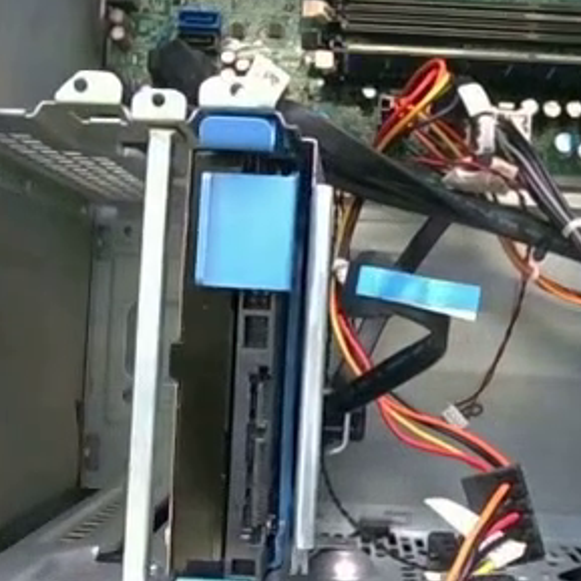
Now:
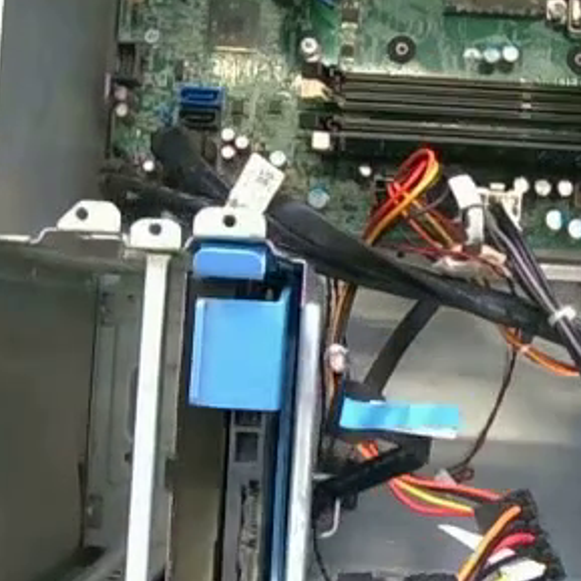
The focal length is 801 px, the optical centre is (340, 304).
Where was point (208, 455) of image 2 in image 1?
[215, 339]
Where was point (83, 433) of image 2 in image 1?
[80, 368]
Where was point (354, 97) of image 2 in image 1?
[357, 19]
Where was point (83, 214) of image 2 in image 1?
[82, 85]
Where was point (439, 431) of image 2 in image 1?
[459, 311]
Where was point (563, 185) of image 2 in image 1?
[573, 107]
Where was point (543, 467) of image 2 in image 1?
[553, 403]
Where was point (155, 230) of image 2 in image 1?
[158, 100]
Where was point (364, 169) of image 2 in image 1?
[368, 91]
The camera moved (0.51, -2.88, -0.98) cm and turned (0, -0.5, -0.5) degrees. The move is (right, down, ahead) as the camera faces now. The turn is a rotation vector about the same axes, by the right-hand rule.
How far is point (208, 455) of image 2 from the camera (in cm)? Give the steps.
In image 1: (215, 339)
Lens distortion: small
Corrected for the turn = (215, 339) rotated by (0, 0.5, 0.5) degrees = (222, 338)
Shift in y = 338 - 455 = -117 px
Pixels from centre = 338 - 304 = 34 px
Depth = (focal length * move down - pixels from centre * move ahead) / shift = (801 * (-2.88) - 34 * (-0.98)) / (-117) = (-2306.88 - (-33.32)) / (-117) = -2273.56 / (-117) = 19.4 cm
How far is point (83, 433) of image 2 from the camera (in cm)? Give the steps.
In image 1: (80, 368)
Lens distortion: small
Corrected for the turn = (80, 368) rotated by (0, 0.5, 0.5) degrees = (87, 366)
Shift in y = 366 - 433 = -67 px
Pixels from centre = 366 - 304 = 62 px
Depth = (focal length * move down - pixels from centre * move ahead) / shift = (801 * (-2.88) - 62 * (-0.98)) / (-67) = (-2306.88 - (-60.76)) / (-67) = -2246.12 / (-67) = 33.5 cm
